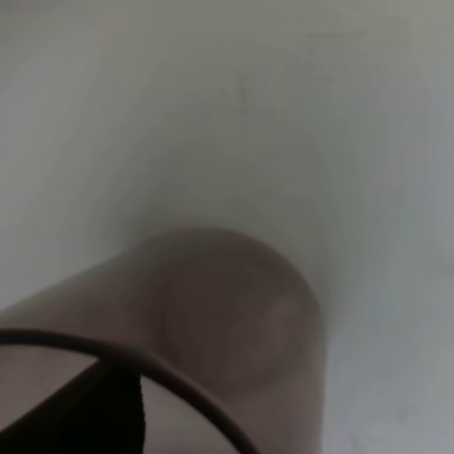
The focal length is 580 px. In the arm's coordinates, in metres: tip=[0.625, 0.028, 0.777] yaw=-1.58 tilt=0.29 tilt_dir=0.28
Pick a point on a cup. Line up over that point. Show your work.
Cup: pixel (238, 325)
Where the gripper would land: (332, 322)
Offset right in the picture ≈ -0.027 m
Offset up in the picture ≈ -0.002 m
Picture right, in the arm's axes = (cos(yaw), sin(yaw)) = (cos(-1.58), sin(-1.58)) = (-0.009, -1.000)
Picture up, in the arm's axes = (-sin(yaw), cos(yaw)) = (1.000, -0.009)
Move = offset right × picture right + offset up × picture up = -0.027 × (-0.009, -1.000) + (-0.002) × (1.000, -0.009) = (-0.002, 0.027) m
Target = tip + move = (0.625, 0.028) + (-0.002, 0.027) = (0.623, 0.055) m
Length of the move = √((-0.002)² + 0.027²) = 0.027 m
Already lined up (within 0.02 m)? 0.027 ≥ 0.02, so no
